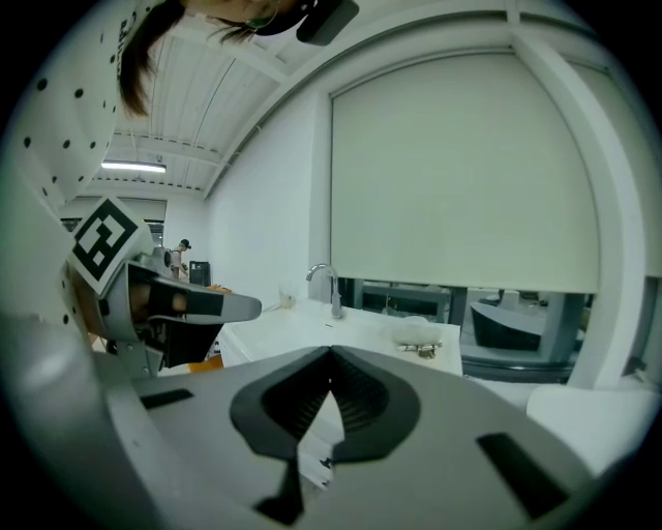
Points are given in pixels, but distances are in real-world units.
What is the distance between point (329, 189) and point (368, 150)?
367 mm

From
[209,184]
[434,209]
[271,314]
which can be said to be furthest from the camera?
[209,184]

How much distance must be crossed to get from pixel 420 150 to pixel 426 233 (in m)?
0.45

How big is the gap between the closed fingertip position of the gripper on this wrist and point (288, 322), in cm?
67.3

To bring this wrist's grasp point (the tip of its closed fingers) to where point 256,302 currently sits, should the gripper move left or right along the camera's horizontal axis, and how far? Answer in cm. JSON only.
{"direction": "left", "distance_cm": 7.4}

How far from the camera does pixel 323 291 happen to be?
1.02 meters

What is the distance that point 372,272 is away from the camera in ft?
2.80

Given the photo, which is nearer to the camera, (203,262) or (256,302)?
(256,302)

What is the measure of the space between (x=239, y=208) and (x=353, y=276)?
1580 millimetres

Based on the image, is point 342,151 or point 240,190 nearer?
point 342,151

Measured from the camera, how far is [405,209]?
2.387 feet

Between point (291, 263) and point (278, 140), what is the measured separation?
1.14m

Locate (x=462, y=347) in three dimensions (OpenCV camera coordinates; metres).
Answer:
(0.937, 0.590, 0.858)

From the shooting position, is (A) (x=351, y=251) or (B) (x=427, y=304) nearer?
(A) (x=351, y=251)

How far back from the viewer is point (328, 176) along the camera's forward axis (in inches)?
39.73

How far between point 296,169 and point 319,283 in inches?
31.67

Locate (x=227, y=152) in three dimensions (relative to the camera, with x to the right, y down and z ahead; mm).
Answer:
(-1578, -1680, 1739)

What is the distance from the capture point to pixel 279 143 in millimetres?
1118

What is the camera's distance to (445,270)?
629mm

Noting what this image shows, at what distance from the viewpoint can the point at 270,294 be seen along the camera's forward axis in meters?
1.17

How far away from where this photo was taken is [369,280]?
0.87 metres

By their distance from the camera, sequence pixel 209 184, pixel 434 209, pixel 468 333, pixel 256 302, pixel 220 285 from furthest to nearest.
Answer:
pixel 209 184
pixel 220 285
pixel 468 333
pixel 434 209
pixel 256 302

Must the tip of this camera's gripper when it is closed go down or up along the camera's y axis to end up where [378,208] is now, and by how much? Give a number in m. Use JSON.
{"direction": "up", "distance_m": 0.372}

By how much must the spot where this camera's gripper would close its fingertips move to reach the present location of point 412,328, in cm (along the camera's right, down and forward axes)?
(25.8, 14.7, 34.0)

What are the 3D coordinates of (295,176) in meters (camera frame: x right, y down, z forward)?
(-0.265, -0.620, 0.977)

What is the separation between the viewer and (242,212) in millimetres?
1539

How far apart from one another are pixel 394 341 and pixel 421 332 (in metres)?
0.11
